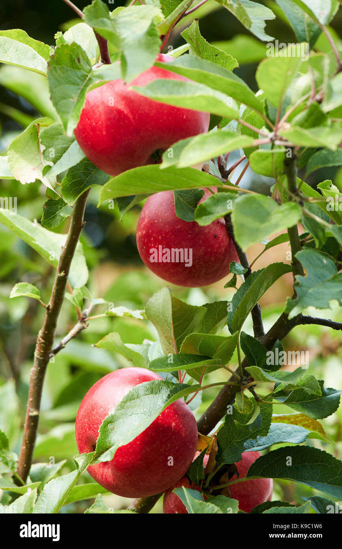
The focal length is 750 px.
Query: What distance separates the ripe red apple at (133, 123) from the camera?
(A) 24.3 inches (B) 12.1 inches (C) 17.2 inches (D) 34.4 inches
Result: C
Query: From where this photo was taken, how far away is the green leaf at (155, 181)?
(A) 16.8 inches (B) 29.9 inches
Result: A
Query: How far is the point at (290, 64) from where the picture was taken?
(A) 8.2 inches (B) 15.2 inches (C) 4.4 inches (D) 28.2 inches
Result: B
